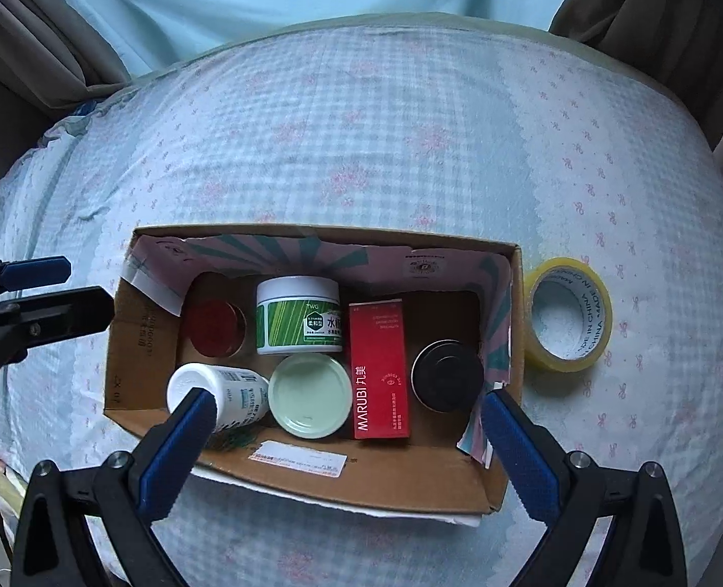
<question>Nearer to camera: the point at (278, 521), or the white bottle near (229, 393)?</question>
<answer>white bottle near (229, 393)</answer>
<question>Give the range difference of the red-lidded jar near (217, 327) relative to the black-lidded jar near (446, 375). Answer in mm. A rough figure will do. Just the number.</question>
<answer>41</answer>
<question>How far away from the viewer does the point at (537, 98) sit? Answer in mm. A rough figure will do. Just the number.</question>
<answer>309</answer>
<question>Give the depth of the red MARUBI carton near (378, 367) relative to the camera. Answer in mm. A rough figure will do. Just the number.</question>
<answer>227</answer>
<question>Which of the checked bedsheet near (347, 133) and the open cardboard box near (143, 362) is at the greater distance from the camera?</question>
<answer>checked bedsheet</answer>
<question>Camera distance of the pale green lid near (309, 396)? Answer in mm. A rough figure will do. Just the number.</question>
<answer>232</answer>
